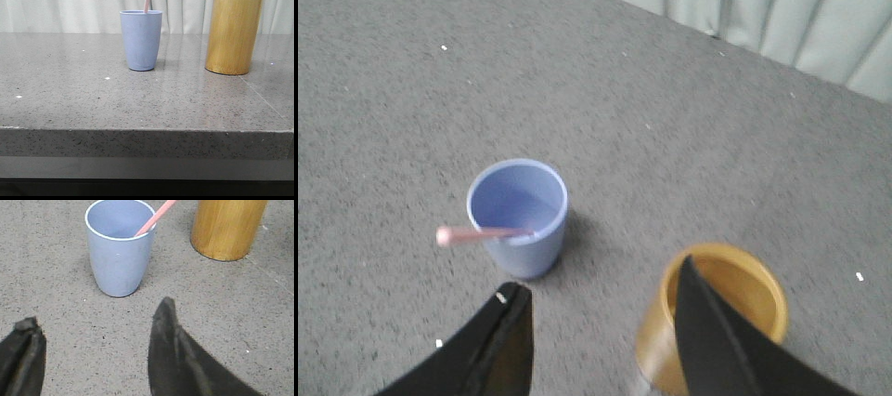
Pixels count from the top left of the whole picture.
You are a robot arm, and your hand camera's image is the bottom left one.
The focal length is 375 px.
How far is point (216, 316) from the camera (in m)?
0.44
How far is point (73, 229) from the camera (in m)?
0.56
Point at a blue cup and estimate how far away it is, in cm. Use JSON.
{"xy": [120, 244], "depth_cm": 38.4}
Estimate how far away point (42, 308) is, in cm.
45.2
